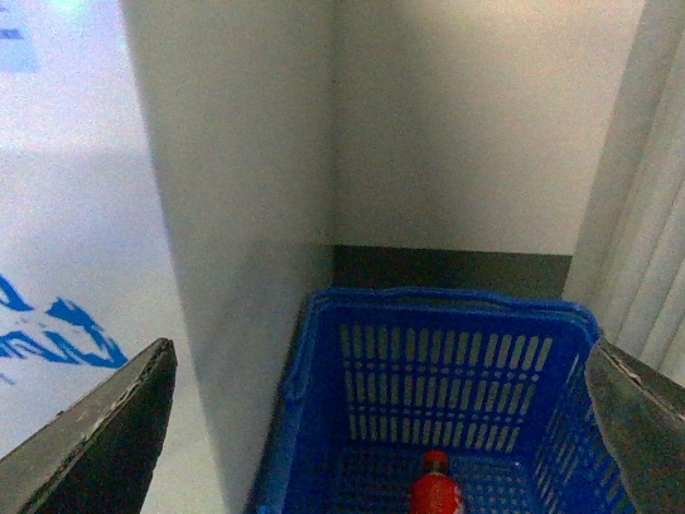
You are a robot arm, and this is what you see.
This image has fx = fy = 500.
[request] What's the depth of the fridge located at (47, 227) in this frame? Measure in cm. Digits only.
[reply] 22.1
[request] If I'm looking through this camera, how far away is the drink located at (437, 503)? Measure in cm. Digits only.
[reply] 60.8
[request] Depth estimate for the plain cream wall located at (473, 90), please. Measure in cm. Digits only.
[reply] 66.9
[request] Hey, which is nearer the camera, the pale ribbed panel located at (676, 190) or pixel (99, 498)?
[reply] pixel (99, 498)
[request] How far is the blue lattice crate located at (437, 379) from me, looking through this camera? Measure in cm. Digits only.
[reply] 64.9
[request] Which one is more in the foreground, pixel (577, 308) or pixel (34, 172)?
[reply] pixel (34, 172)
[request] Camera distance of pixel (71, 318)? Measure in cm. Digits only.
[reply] 24.8
